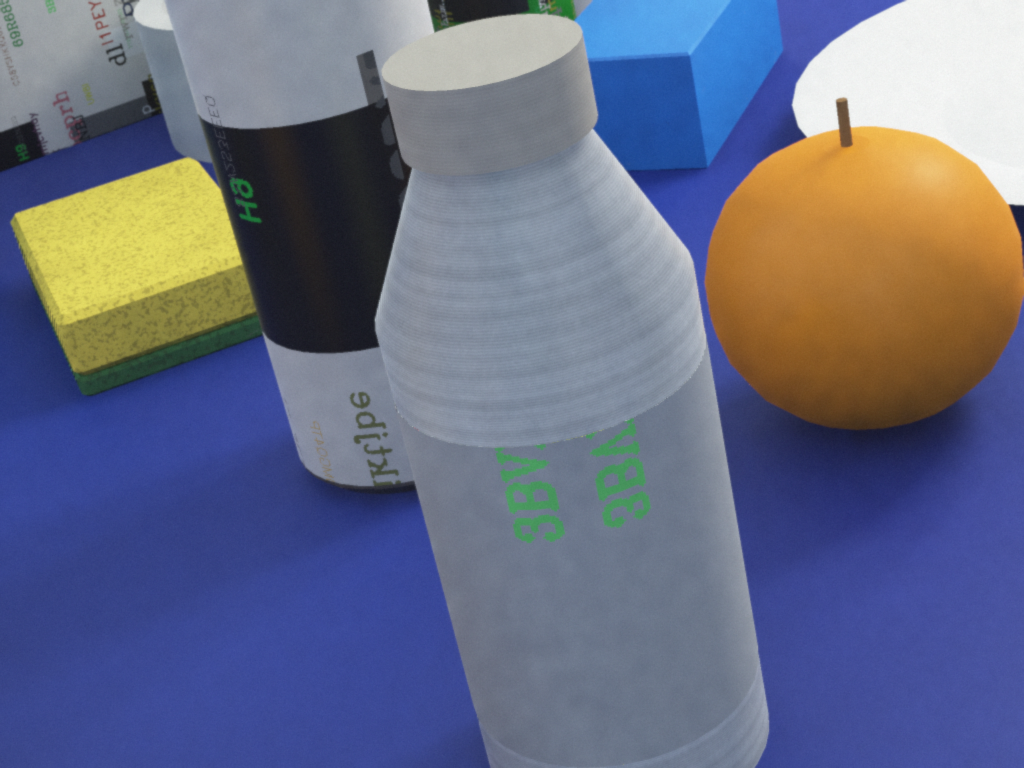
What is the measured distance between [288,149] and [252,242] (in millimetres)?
28

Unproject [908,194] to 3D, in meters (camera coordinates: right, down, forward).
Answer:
(0.079, -0.038, 0.370)

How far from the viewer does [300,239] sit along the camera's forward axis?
38.6 cm

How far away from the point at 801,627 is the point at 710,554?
0.203ft

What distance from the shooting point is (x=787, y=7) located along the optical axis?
658 mm

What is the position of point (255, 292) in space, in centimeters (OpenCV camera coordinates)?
(-5.6, -2.0, 40.6)

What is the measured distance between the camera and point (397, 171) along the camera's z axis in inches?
15.07

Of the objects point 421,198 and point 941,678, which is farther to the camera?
point 941,678

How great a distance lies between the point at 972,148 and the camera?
0.512m

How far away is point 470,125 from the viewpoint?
0.853ft

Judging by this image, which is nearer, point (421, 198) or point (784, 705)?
point (421, 198)

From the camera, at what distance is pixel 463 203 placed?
267 millimetres

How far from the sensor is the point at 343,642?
37.4 cm

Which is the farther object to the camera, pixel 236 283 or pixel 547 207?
pixel 236 283

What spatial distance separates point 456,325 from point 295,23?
0.385ft

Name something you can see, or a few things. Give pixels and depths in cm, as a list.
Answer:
- bottle (562,418): 27.1 cm
- box (675,74): 53.3 cm

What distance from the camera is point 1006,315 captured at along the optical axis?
38.0 cm

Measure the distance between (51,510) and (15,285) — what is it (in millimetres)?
149
